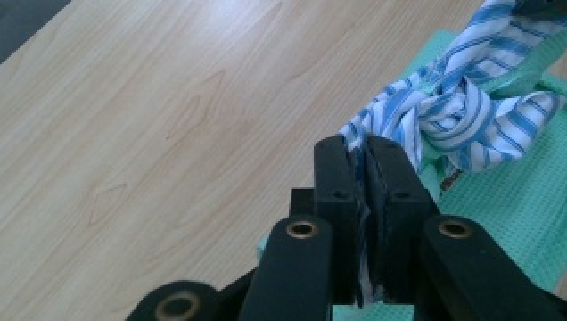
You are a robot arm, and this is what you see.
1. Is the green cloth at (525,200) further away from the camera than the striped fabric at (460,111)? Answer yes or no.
Yes
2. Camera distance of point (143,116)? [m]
0.273 metres
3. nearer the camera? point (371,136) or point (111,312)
Point (371,136)
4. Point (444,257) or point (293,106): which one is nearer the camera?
Point (444,257)
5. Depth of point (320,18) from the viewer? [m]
0.273 metres
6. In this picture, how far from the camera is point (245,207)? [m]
0.223 metres
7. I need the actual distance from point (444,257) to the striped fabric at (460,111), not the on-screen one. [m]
0.078 metres
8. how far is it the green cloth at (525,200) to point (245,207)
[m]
0.146 metres
